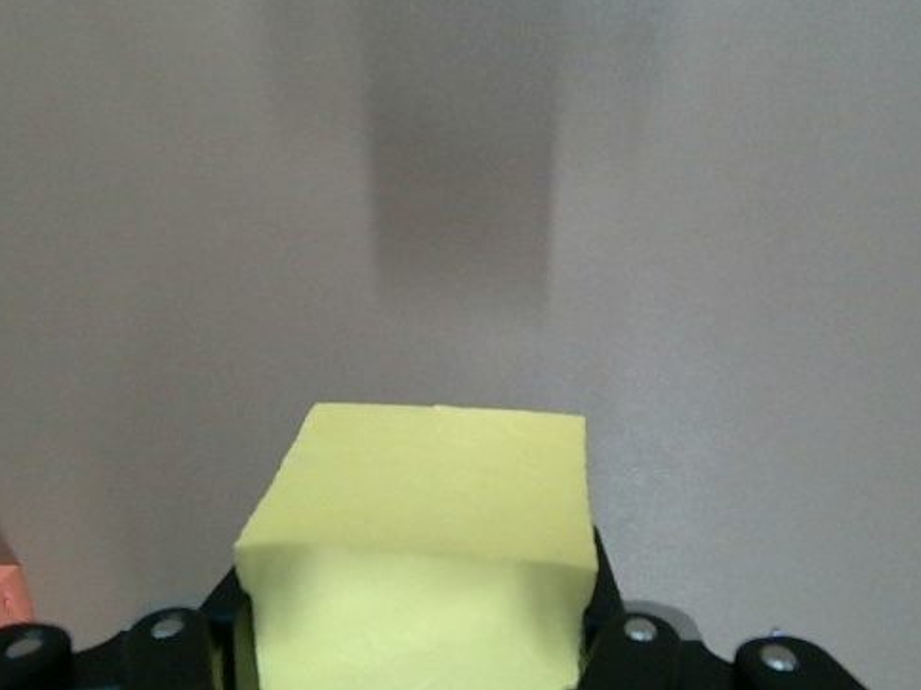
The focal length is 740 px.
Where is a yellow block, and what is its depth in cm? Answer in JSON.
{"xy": [418, 567], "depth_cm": 12.3}
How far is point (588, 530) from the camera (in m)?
0.13
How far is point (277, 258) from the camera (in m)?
0.30
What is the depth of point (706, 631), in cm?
31.5
